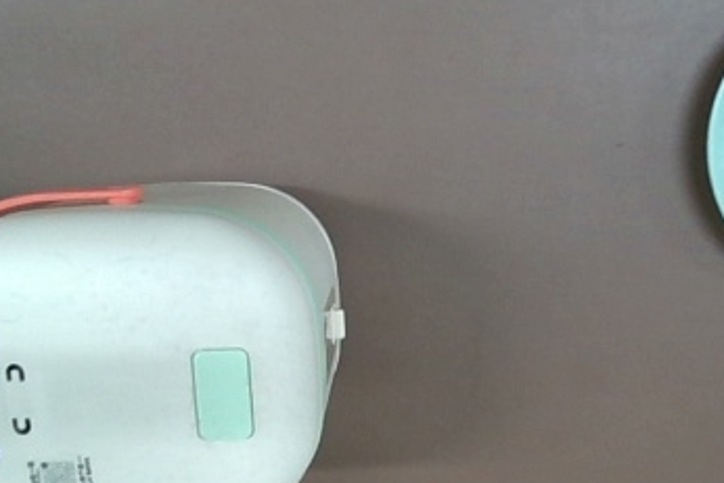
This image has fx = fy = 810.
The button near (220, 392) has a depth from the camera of 36.4 centimetres.
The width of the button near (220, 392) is 2.6 centimetres.
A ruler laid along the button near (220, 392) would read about 4.4 centimetres.
